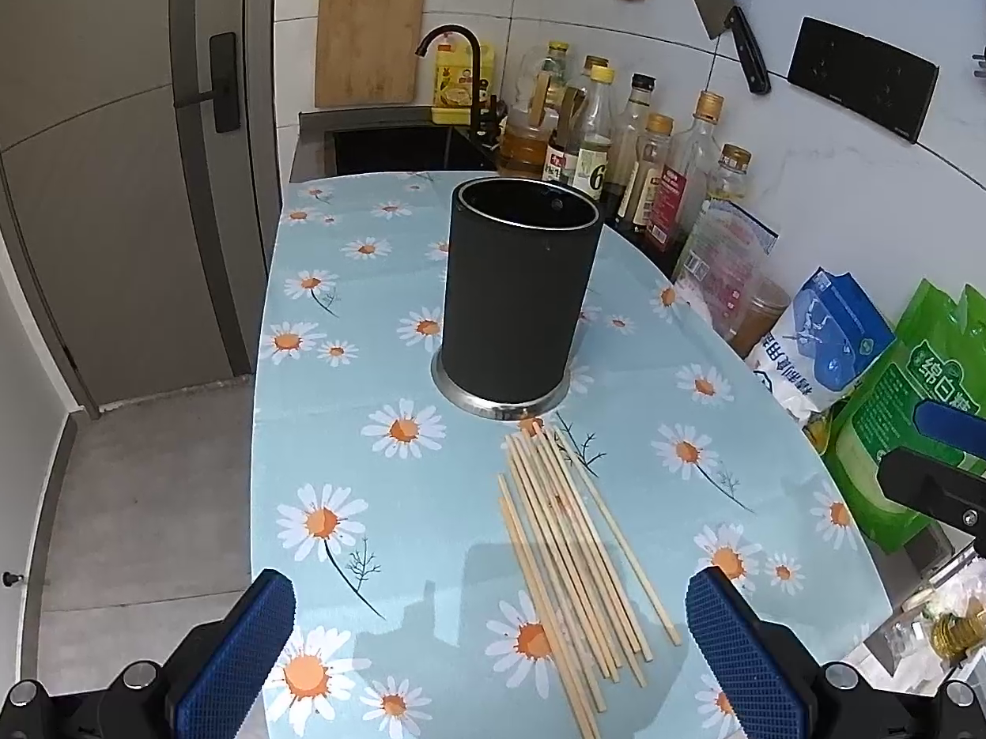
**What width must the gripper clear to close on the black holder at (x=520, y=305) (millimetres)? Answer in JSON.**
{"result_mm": 100}

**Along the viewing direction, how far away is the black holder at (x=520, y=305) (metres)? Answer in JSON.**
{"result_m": 0.32}

